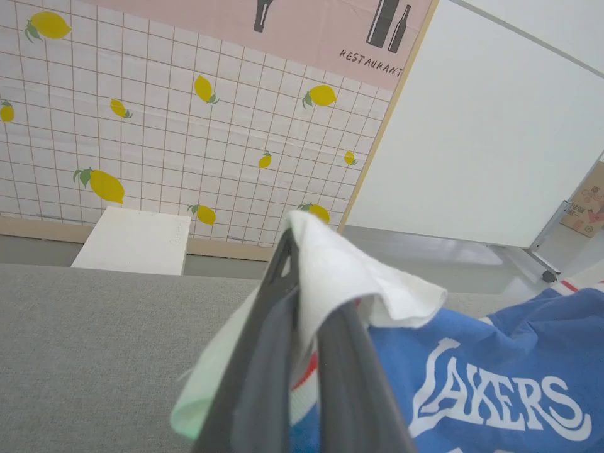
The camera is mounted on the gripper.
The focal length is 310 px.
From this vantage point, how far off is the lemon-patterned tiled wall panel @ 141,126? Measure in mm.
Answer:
The camera is 695 mm from the lemon-patterned tiled wall panel @ 141,126.
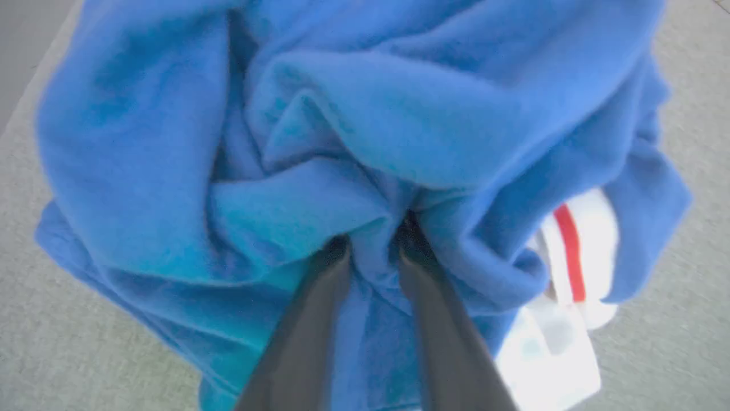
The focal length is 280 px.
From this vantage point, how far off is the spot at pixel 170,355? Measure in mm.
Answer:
The camera is 106 mm from the spot at pixel 170,355.
